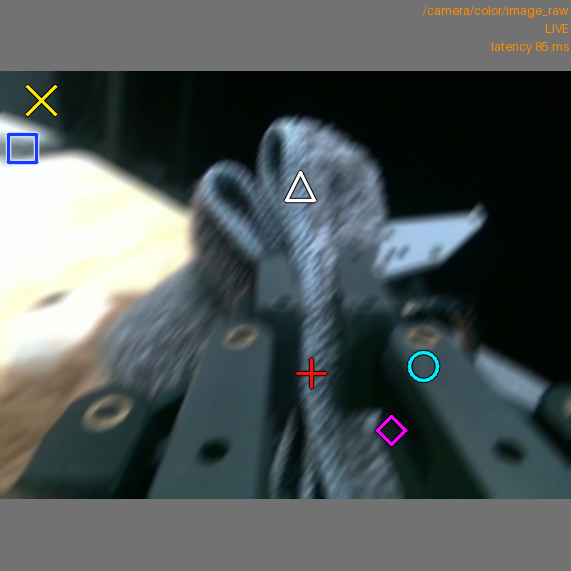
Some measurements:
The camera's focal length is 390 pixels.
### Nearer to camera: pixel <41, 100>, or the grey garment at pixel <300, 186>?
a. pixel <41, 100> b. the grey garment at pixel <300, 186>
b

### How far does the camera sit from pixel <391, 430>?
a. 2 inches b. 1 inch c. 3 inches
c

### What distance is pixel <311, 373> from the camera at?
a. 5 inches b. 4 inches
b

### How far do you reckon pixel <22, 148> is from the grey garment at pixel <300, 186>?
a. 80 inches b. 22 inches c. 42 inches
a

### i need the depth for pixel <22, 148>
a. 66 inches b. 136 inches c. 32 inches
a

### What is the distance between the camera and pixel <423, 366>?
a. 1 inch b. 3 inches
b

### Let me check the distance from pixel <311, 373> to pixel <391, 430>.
1 inch

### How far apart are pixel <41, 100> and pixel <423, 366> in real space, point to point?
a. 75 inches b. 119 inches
a

